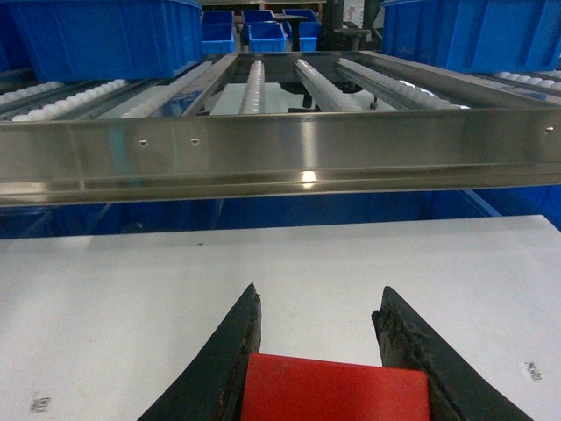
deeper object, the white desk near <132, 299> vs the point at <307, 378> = the white desk near <132, 299>
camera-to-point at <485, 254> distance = 18.7 inches
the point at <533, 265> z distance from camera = 18.0 inches
